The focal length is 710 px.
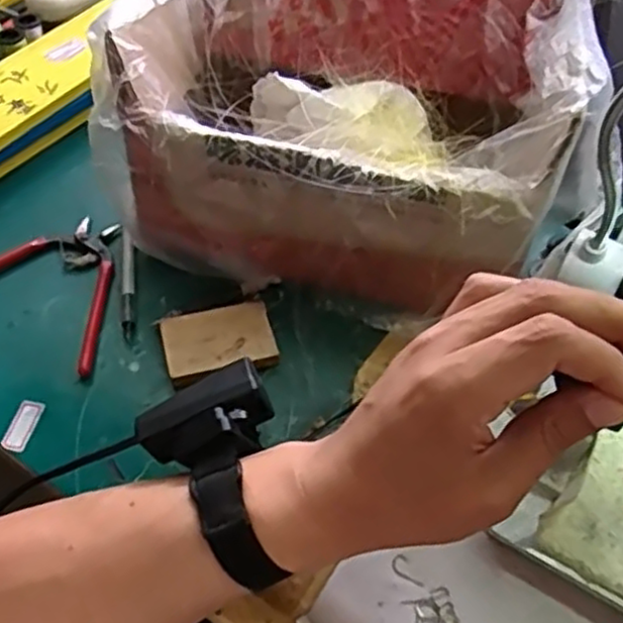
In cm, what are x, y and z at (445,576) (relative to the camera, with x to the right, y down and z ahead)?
(7.3, 14.4, 39.0)

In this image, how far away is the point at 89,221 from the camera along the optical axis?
1.765ft

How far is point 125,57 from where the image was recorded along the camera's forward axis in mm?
411

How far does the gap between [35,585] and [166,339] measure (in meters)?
0.183

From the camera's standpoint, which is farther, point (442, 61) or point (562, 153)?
point (442, 61)

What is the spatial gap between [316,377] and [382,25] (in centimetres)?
24.6

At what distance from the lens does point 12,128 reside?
0.558 meters

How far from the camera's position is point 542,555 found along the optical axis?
380mm

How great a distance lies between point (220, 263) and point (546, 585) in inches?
10.81

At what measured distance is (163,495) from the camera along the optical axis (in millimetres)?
347

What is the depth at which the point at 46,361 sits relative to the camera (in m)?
0.458

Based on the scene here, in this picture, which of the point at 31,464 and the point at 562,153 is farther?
the point at 31,464

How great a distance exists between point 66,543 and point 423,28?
1.295 ft

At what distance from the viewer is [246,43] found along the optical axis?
0.523 m

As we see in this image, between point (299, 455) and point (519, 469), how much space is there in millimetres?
103

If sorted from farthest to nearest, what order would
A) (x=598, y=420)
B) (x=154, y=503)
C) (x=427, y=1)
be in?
(x=427, y=1) > (x=154, y=503) > (x=598, y=420)

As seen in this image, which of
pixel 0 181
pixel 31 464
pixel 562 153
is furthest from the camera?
pixel 0 181

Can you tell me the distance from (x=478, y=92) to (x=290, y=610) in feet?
1.188

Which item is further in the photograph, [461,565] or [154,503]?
[461,565]

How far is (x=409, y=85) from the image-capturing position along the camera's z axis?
50.4 cm

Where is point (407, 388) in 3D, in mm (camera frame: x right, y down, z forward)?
(39, 32, 294)

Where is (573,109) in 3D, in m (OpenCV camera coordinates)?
(0.135, -0.104, 0.375)

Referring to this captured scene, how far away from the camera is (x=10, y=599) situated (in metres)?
0.323
